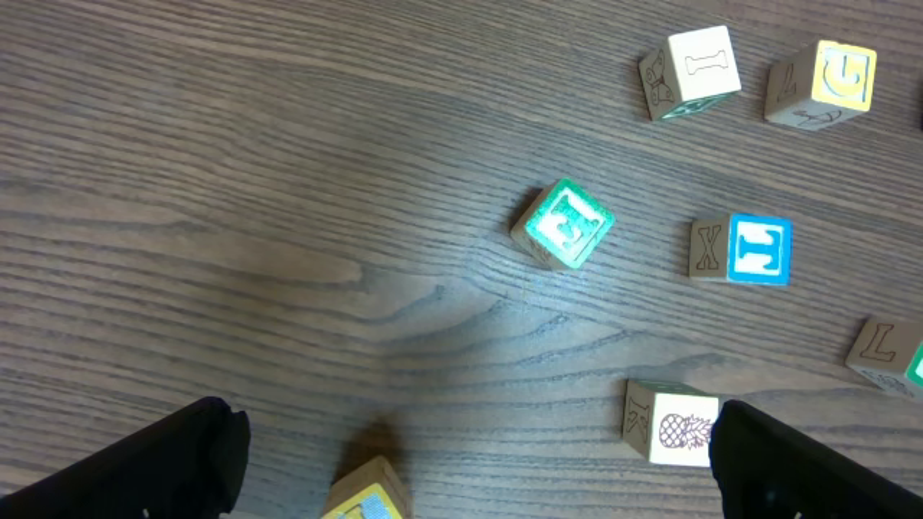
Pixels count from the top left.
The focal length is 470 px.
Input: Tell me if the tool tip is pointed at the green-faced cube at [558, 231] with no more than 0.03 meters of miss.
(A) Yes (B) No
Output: (B) No
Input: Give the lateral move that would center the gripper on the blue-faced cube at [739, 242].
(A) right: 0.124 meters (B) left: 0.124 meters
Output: (A) right: 0.124 meters
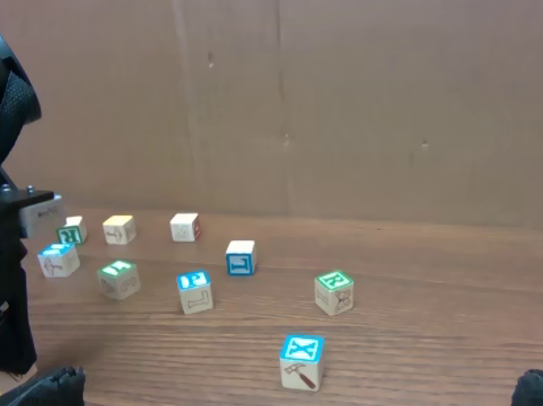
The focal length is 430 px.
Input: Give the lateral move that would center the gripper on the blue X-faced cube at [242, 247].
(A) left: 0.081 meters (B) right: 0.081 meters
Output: (A) left: 0.081 meters
